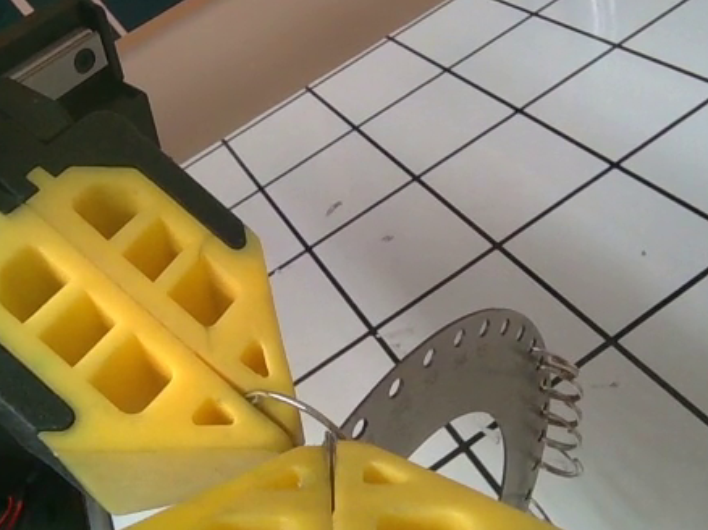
**How far into the scene is the perforated metal plate at (x=448, y=375), counting from the camera?**
Approximately 0.138 meters.

**closer one? point (x=597, y=450) / point (x=96, y=50)**
Point (x=96, y=50) sits closer.

**Quick one: depth of point (x=479, y=152)?**
About 0.493 meters from the camera.

**what's the real distance the perforated metal plate at (x=448, y=375) to point (x=479, y=152)**
Around 0.379 meters, point to point.

**how far is it point (x=451, y=104) to point (x=430, y=511)**
It comes to 0.506 meters.

**Looking at this photo, is point (x=75, y=201) farther from the camera than point (x=257, y=511)? (yes/no)**
yes

**Can you tell how far point (x=430, y=511) is from the camera?**
0.072 meters.

**Need depth of point (x=451, y=104) from the camera.**
Roughly 0.545 meters.

